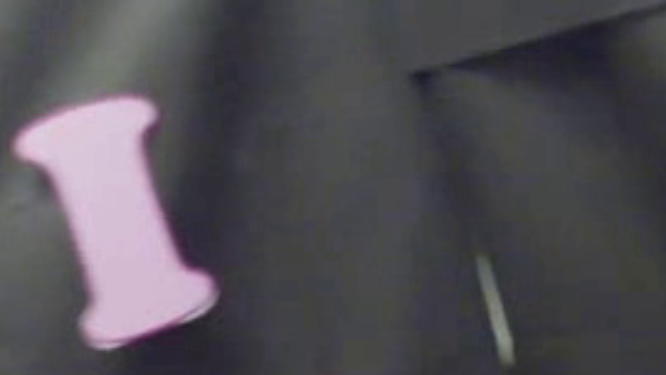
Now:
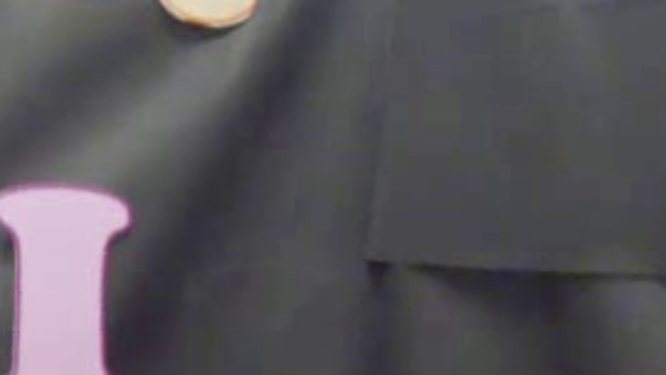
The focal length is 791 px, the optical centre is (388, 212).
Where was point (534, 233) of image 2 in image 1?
[552, 2]
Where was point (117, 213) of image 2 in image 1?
[139, 111]
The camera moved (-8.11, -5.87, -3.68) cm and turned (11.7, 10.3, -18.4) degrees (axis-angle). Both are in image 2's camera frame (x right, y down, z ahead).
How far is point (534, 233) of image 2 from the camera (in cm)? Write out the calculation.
Match in image 1: (552, 2)
Lens distortion: too large to triangulate
Depth by eye: about 76.7 cm
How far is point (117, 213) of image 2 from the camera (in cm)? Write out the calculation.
Match in image 1: (139, 111)
Lens distortion: too large to triangulate
Depth by eye: about 75.5 cm
